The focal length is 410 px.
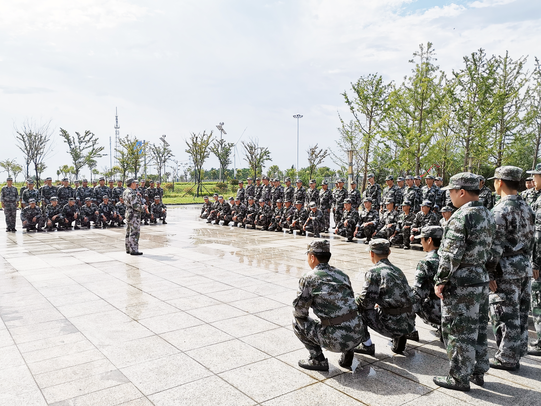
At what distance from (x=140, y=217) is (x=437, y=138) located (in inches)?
819

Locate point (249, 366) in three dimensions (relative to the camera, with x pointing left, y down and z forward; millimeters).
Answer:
(205, 1559, 3934)

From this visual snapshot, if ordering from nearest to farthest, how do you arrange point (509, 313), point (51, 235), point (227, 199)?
1. point (509, 313)
2. point (51, 235)
3. point (227, 199)

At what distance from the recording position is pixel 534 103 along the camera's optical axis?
2528cm

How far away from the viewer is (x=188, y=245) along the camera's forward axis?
11.6 m

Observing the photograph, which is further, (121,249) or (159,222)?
(159,222)

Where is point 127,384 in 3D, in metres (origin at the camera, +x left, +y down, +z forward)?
(1.25, 1.58, 3.60)

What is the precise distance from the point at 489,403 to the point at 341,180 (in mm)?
11190

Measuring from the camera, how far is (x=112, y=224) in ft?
55.9

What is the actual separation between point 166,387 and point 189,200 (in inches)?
1306

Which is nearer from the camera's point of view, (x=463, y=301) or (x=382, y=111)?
(x=463, y=301)

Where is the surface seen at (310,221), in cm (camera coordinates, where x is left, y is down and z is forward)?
(-131, 60, 1367)

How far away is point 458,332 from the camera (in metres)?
3.45

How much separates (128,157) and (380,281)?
1292 inches

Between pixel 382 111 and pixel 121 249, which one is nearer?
pixel 121 249

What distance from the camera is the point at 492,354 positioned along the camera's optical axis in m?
4.20

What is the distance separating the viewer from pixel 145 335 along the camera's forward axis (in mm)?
4770

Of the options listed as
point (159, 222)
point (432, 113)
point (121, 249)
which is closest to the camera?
point (121, 249)

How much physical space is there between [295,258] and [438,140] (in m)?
17.6

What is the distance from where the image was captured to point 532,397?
331 cm

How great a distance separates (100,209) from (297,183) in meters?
8.09

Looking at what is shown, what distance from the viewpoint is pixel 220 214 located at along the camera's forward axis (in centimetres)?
1777

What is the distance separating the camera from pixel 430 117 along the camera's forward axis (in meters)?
23.1
